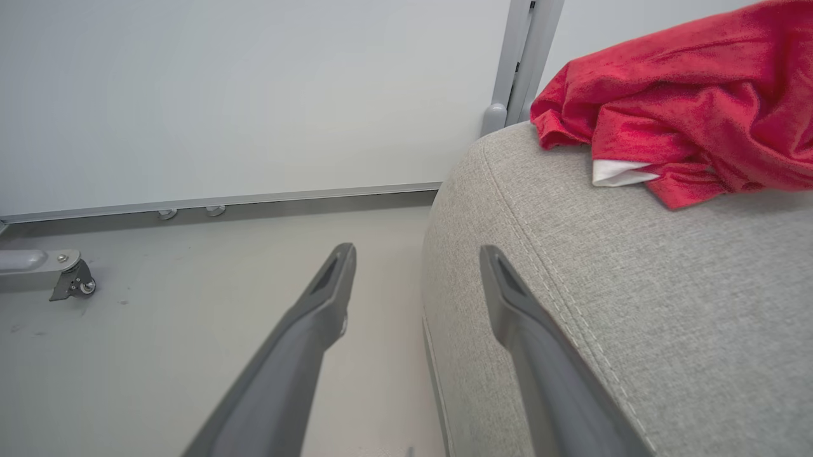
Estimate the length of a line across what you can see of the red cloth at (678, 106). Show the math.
True size ≈ 9.5 cm
Edges: (667, 29), (692, 204)
Size in the image = √((692 − 667)² + (204 − 29)²) = 177 px
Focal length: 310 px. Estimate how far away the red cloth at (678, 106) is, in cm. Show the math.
Depth = focal length × true size / size in the image = 310 × 9.5 / 177 = 16.6 cm
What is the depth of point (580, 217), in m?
0.184
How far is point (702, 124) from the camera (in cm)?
15.1
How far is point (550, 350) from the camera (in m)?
0.068
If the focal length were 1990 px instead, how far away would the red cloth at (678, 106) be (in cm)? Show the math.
Depth = focal length × true size / size in the image = 1990 × 9.5 / 177 = 106.8 cm
